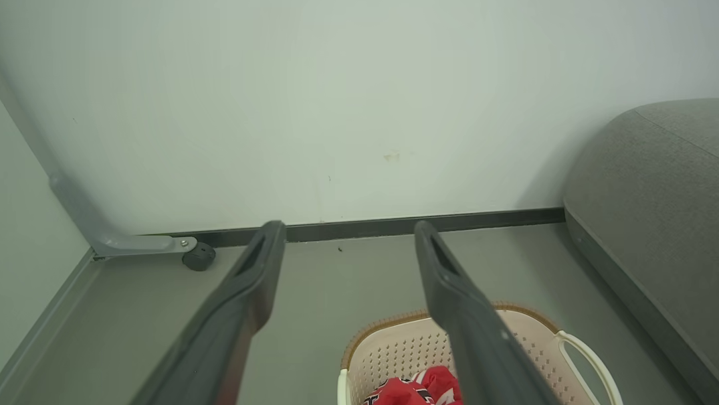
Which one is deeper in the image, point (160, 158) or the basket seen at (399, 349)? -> Point (160, 158).
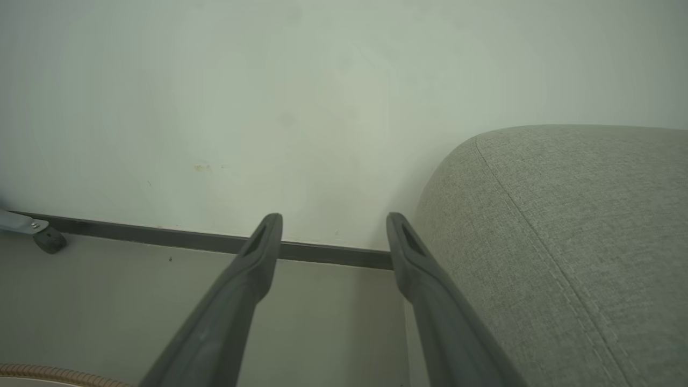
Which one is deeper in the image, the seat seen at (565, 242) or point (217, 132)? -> Point (217, 132).
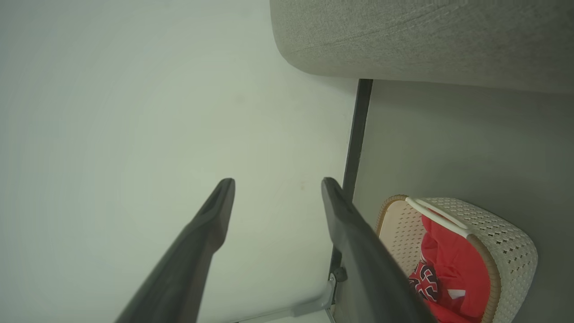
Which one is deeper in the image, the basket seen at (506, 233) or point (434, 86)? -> Point (434, 86).
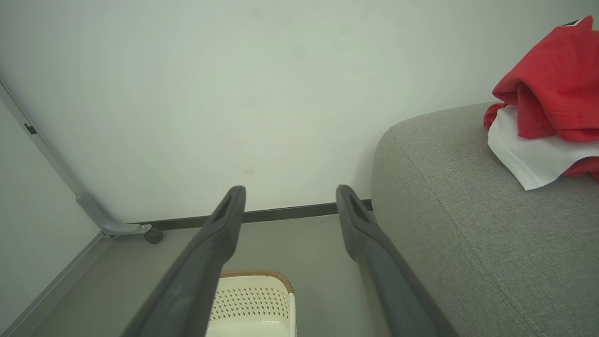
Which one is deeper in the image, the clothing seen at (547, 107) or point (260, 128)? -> Point (260, 128).
